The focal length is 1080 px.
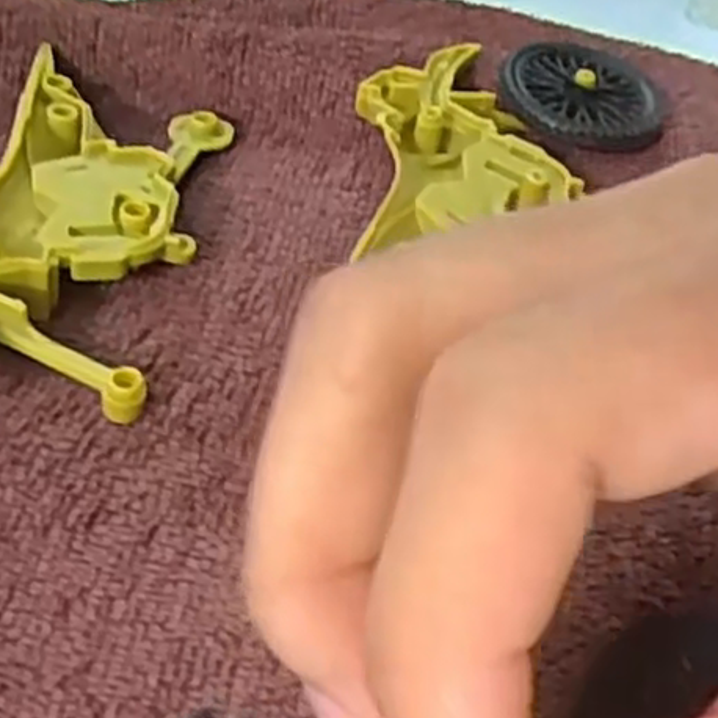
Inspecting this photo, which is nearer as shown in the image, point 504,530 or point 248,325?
point 504,530

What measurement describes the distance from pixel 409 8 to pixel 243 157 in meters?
0.073

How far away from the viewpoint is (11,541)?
16.5 centimetres

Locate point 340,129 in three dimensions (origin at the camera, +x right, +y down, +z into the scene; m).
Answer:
(-0.004, -0.053, 0.249)

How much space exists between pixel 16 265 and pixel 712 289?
0.441 feet

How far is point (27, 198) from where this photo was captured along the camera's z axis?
0.699 ft

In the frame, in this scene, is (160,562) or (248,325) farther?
(248,325)

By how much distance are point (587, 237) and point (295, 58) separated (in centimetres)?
15.5

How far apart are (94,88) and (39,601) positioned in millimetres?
137

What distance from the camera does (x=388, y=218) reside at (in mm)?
209

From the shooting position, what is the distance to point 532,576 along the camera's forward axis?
0.305ft

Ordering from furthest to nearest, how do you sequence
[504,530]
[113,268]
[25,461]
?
[113,268], [25,461], [504,530]

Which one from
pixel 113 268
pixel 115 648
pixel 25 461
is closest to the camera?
pixel 115 648

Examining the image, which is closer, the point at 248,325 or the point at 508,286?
the point at 508,286

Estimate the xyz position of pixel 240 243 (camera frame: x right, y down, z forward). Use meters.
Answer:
(-0.024, -0.024, 0.220)

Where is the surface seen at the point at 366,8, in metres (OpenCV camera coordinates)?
(0.002, -0.092, 0.279)

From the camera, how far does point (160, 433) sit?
0.182 meters

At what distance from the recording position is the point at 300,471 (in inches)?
4.26

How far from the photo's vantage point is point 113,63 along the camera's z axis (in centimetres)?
25.1

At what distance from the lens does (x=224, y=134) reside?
244 mm

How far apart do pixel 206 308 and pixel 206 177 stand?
44 millimetres

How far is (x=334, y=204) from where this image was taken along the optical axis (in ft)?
0.759
